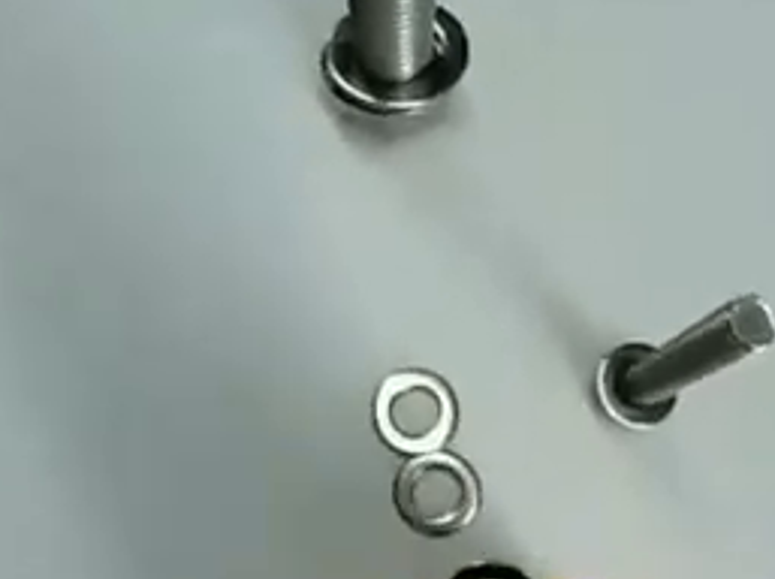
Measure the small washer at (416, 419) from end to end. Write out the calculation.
Actual size ≈ 1.9 cm
Edges: (416, 369), (416, 453)
Size in pixels = 453 - 369 = 84 px
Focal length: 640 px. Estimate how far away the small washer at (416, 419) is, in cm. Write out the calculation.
Depth = focal length · actual size / size in pixels = 640 · 1.9 / 84 = 14.5 cm
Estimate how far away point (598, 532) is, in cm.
14.0
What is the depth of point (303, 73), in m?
0.168
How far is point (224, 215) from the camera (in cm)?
15.5
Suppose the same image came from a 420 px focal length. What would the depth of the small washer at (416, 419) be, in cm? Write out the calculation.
Depth = focal length · actual size / size in pixels = 420 · 1.9 / 84 = 9.5 cm
